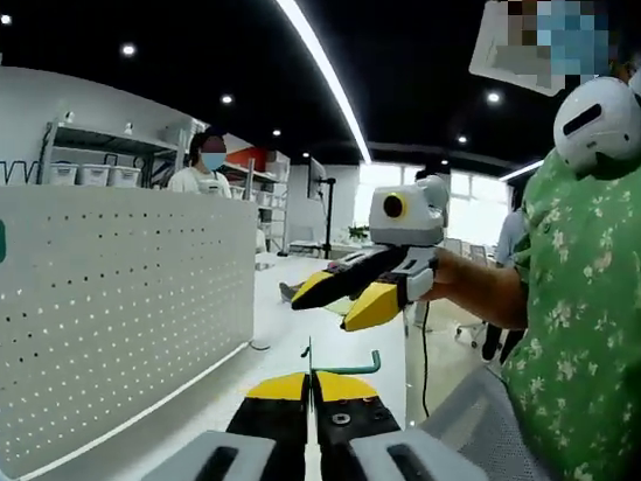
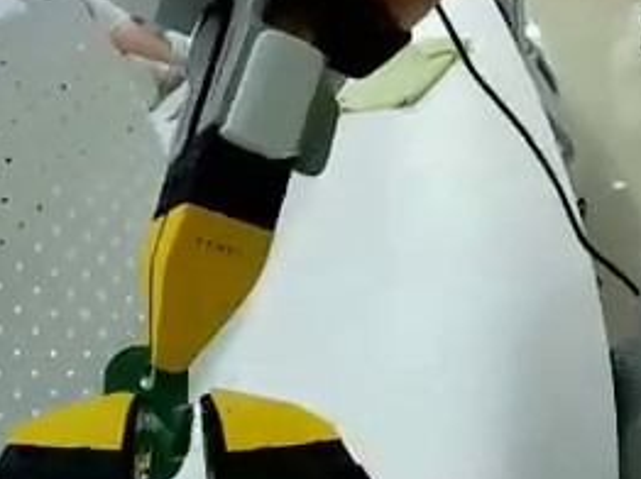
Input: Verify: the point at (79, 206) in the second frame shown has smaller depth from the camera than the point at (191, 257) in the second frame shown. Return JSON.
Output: {"result": false}
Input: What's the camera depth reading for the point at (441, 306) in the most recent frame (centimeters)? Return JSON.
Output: {"result_cm": 42.2}
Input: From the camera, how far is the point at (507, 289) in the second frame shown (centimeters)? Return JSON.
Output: {"result_cm": 40.2}
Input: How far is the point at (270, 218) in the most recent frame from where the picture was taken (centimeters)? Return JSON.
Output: {"result_cm": 13.4}
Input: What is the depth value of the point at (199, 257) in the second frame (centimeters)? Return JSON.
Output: {"result_cm": 12.8}
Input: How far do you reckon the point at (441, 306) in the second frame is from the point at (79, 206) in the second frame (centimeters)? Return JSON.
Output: {"result_cm": 33.5}
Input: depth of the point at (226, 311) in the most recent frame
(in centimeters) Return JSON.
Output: {"result_cm": 13.4}
